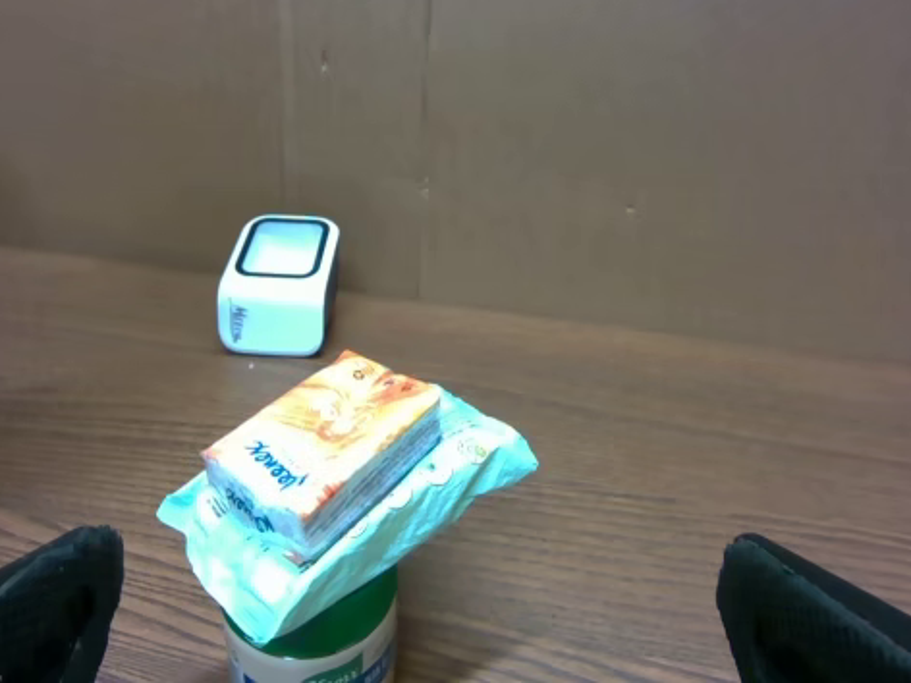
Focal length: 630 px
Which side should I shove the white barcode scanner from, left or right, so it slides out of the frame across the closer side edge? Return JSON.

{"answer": "right"}

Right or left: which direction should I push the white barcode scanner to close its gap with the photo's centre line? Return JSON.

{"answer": "right"}

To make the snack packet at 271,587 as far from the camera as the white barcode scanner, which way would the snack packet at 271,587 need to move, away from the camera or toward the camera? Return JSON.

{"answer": "away from the camera"}

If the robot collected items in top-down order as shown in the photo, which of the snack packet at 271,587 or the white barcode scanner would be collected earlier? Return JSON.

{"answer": "the white barcode scanner"}

